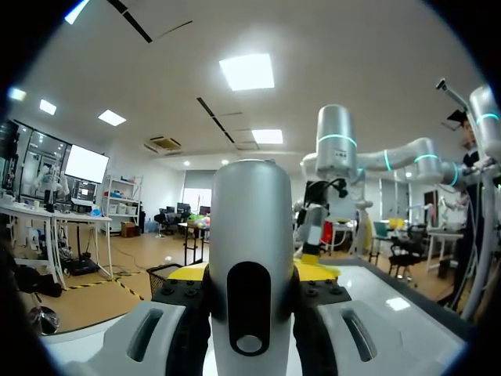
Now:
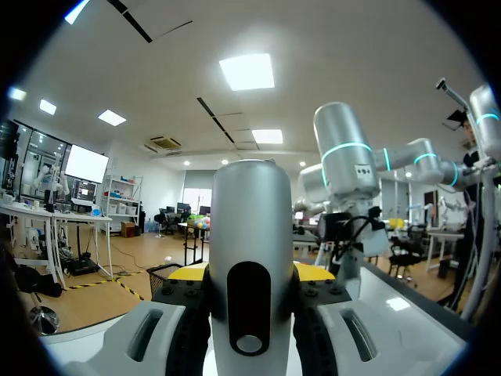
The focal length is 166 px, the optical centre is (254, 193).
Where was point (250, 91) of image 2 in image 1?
[250, 91]
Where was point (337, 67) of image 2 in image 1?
[337, 67]
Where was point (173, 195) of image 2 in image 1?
[173, 195]
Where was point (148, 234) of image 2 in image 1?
[148, 234]
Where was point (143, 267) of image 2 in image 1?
[143, 267]
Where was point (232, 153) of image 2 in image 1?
[232, 153]
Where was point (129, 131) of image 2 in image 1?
[129, 132]
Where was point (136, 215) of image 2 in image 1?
[136, 215]
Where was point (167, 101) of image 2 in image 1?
[167, 101]
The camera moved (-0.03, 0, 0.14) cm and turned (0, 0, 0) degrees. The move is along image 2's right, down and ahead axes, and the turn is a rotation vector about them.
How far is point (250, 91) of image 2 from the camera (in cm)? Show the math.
In image 1: (250, 91)
Lens distortion: too large to triangulate
Depth ≈ 204.8 cm
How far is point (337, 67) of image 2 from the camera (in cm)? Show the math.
In image 1: (337, 67)
Lens distortion: too large to triangulate
Depth ≈ 135.4 cm
